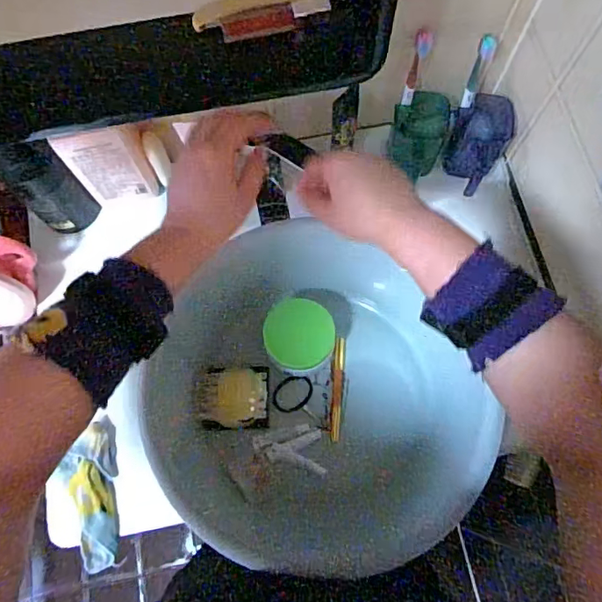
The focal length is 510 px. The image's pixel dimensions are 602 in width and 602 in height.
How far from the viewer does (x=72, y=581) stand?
2.015ft

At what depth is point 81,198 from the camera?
712 millimetres

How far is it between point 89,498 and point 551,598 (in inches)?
20.53

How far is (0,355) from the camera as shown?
1.085 feet

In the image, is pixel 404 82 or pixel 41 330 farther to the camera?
pixel 404 82

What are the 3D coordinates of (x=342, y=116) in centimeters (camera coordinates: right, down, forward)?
(5.4, -23.8, 66.2)

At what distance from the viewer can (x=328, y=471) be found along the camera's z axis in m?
0.64

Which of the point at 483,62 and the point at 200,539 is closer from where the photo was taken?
the point at 200,539

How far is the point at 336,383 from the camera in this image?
2.268 ft

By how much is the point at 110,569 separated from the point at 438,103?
2.419ft

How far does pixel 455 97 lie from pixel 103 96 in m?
0.45

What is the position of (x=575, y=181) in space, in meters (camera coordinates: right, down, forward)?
(0.325, -0.142, 0.609)

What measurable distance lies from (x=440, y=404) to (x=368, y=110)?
407 millimetres

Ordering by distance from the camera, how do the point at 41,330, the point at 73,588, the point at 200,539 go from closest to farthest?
the point at 41,330
the point at 200,539
the point at 73,588

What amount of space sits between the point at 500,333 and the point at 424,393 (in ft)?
1.05

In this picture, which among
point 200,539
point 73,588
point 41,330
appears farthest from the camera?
point 73,588

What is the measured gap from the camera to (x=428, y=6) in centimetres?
59.7

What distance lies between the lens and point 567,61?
1.931ft

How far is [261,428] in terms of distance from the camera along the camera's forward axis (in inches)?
26.14

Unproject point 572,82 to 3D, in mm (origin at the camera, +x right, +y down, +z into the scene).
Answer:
(310, -250, 586)

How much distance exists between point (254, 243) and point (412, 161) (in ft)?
0.86

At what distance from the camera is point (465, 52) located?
64.6 centimetres

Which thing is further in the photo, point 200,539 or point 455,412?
point 455,412
